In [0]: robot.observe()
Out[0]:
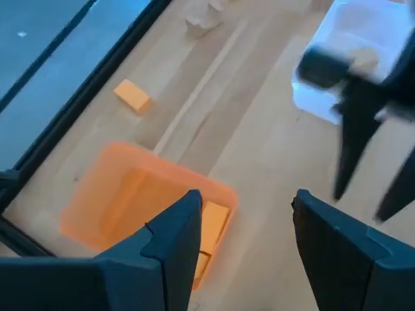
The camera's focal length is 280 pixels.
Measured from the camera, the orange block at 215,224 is 366 mm away.
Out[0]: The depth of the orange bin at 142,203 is 387 mm.
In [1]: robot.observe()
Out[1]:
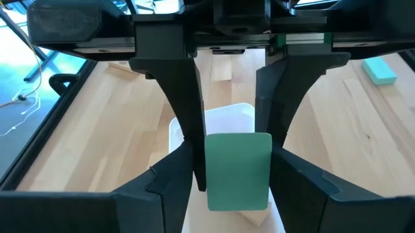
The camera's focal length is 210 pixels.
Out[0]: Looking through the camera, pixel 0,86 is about 1752 mm away.
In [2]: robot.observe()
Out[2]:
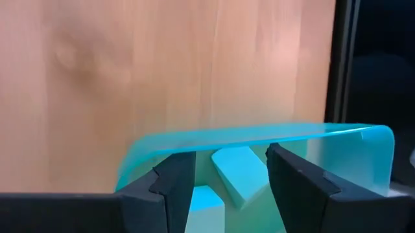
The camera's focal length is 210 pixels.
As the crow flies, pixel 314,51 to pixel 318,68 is 18 mm.
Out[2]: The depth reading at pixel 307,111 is 214 mm.
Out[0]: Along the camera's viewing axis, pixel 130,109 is 451 mm out.
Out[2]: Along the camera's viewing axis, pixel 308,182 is 66 mm out.
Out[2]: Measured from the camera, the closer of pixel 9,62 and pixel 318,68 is pixel 9,62.
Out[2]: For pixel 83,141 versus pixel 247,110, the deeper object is pixel 247,110.
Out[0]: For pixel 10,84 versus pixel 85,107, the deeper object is pixel 10,84.
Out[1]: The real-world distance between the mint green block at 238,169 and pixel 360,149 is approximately 297 mm.
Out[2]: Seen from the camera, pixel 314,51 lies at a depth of 209 mm.
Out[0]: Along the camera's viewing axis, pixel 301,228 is 93 mm out.
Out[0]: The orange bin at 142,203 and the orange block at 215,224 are 103 mm apart.
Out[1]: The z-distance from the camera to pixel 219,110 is 351 mm.
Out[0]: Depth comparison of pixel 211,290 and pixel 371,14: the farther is pixel 371,14.
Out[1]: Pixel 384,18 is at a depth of 91 mm.
